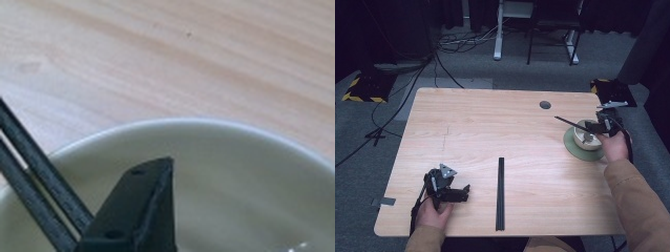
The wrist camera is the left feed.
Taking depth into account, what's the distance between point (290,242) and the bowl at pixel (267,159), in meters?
I'd say 0.033 meters.
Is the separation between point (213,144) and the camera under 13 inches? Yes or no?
yes
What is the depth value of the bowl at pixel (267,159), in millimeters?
Depth: 128 millimeters.
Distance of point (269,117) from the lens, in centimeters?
About 21.2 centimeters from the camera.
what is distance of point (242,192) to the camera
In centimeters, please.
Roughly 13.9 centimeters.
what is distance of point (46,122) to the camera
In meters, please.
0.208 meters from the camera.
